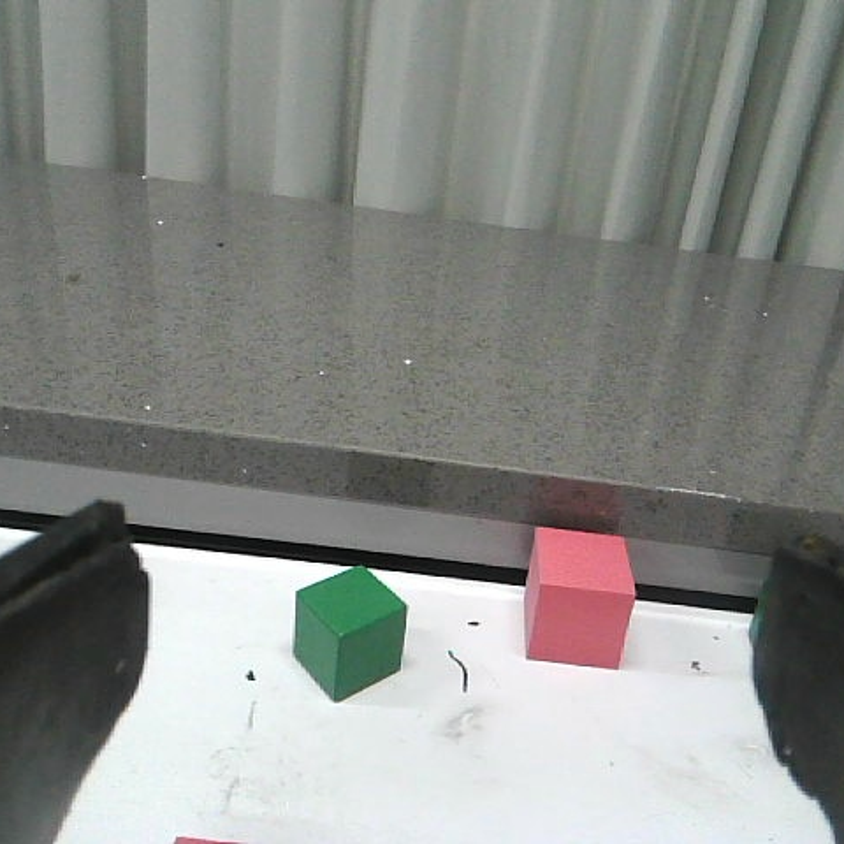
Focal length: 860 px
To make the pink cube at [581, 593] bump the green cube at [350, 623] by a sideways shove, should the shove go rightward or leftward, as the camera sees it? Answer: Leftward.
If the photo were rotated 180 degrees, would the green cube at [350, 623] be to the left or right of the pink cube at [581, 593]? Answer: Right.
